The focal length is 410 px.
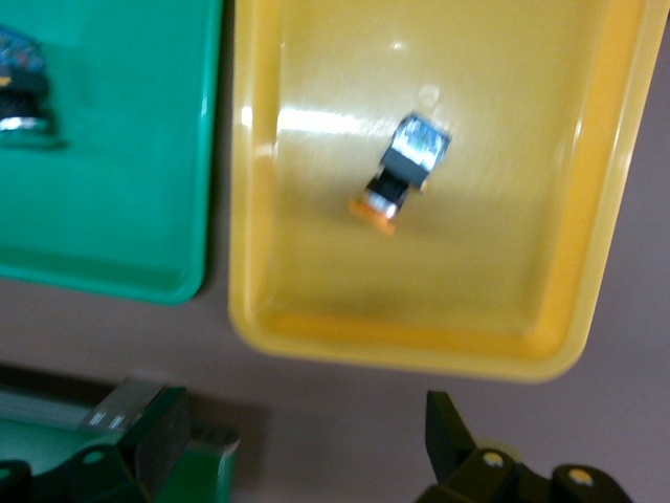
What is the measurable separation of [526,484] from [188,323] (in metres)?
0.298

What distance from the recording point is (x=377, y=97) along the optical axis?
0.292m

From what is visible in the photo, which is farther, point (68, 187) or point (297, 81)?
point (68, 187)

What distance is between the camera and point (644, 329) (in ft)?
1.031

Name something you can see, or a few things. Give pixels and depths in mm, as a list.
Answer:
- green tray (106, 157): 317 mm
- yellow tray (315, 304): 329 mm

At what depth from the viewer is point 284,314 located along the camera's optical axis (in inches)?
12.95

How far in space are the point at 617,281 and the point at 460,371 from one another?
0.457 feet

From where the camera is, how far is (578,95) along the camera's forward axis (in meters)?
0.280

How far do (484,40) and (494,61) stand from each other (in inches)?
0.62

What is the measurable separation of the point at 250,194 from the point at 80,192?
0.150 metres

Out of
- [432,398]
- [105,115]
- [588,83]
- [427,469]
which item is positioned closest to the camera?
[432,398]

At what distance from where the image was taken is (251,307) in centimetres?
31.0

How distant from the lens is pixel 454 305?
1.054ft

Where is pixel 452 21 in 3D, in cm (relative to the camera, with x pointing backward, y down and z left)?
(-27.7, -16.0, -7.9)

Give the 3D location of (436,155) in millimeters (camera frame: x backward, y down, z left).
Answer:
(-269, -65, -65)

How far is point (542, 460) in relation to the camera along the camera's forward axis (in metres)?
0.346

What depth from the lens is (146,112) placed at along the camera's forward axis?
1.007 feet

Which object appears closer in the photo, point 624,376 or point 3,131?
point 3,131
